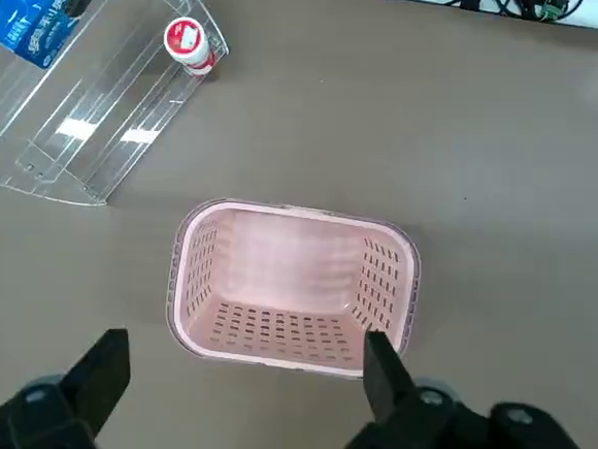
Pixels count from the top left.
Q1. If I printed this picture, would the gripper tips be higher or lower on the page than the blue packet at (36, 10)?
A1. lower

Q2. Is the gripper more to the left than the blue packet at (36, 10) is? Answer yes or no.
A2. no

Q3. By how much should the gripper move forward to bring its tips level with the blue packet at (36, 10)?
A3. 24.8 cm

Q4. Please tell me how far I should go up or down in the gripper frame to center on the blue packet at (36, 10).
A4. up by 20.8 cm

